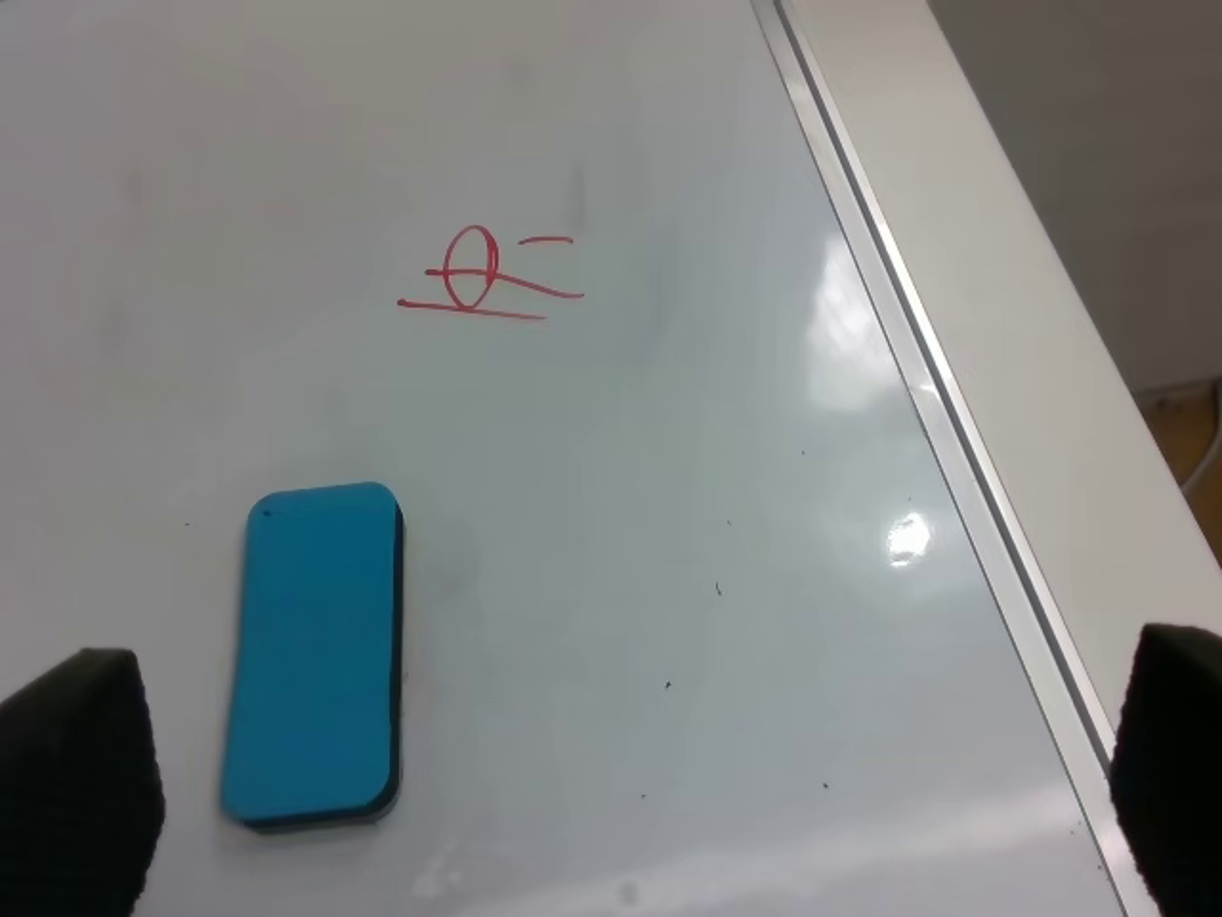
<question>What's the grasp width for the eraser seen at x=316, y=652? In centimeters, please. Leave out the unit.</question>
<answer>5.2</answer>
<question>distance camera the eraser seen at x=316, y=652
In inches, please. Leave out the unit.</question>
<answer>14.7</answer>
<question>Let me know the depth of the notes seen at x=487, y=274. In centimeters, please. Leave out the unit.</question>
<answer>48.7</answer>
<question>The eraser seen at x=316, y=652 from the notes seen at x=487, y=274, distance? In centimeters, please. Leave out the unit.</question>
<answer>18.5</answer>
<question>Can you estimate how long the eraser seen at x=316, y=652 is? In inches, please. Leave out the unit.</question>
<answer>4.5</answer>
